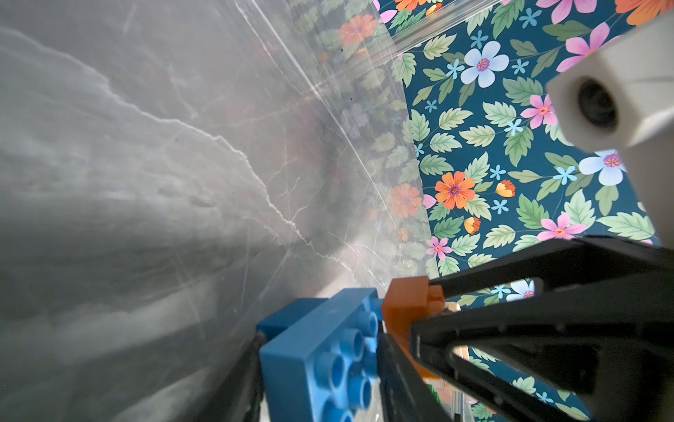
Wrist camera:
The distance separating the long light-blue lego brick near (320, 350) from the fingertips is 3 cm.
